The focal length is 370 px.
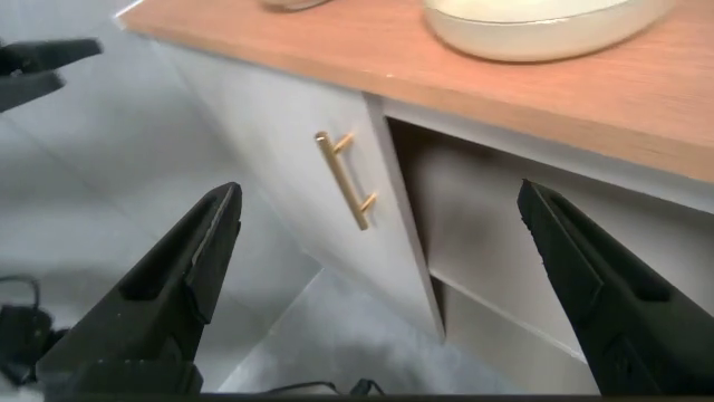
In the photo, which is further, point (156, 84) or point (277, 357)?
point (277, 357)

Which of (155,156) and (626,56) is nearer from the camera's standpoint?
(626,56)

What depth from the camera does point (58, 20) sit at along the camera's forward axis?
1.567ft

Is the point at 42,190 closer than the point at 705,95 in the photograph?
No

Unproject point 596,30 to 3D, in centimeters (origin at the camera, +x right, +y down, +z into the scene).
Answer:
(11.7, -8.3, 17.5)

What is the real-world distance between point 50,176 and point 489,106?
633 mm

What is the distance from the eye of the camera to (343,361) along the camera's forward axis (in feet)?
2.970

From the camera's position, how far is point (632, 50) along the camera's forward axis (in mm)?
184

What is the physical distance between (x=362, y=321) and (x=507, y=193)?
1.784ft

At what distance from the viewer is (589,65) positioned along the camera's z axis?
0.188 metres

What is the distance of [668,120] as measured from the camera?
15.4cm

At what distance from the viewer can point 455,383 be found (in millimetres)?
786

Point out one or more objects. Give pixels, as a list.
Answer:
- dish (536, 27)

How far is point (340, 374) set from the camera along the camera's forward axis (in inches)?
35.05

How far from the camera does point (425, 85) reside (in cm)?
22.7

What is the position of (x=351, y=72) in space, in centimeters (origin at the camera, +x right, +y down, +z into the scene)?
(-0.3, -9.5, 26.9)

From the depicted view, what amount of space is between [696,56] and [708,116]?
42 mm

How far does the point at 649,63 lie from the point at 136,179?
27.11 inches
